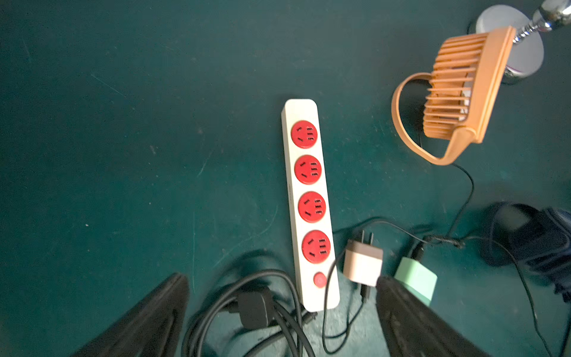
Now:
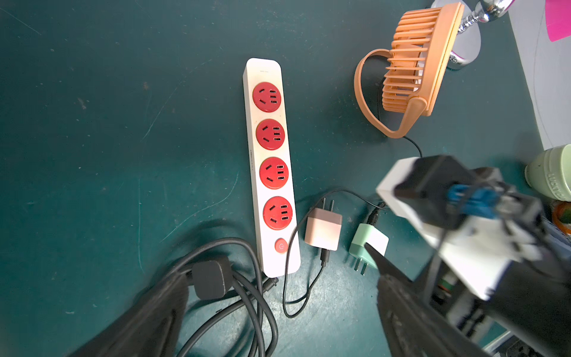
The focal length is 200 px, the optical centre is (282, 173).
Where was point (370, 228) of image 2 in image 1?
[415, 264]
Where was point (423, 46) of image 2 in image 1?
[468, 76]
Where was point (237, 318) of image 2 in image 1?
[277, 348]
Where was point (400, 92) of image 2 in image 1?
[443, 121]
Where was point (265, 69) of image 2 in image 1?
[302, 108]
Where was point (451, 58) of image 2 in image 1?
[506, 73]
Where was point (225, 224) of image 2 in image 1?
[266, 254]
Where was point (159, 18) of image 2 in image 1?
[211, 72]
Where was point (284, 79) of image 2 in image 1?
[320, 115]
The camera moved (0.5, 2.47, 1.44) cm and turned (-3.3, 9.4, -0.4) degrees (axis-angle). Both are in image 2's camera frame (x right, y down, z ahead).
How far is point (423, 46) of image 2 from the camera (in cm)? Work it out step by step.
In image 1: (468, 76)
Lens distortion: small, but non-square pixels can throw off triangulation
Estimated depth ≈ 23.7 cm
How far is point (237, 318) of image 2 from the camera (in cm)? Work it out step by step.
In image 1: (277, 348)
Lens distortion: small, but non-square pixels can throw off triangulation
Estimated depth ≈ 23.1 cm
